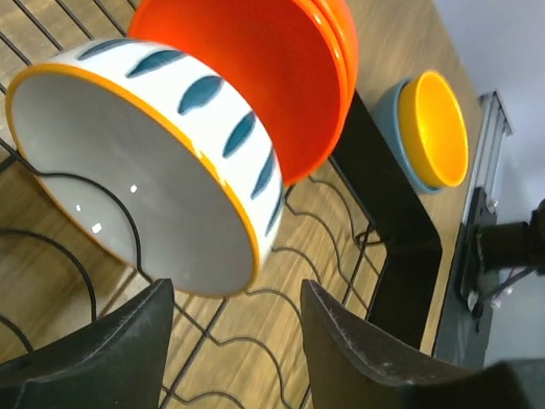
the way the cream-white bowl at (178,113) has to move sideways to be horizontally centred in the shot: right.
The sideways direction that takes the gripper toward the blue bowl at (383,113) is right.
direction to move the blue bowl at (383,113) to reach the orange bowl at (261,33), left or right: left
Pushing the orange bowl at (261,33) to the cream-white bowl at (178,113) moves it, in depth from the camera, closer
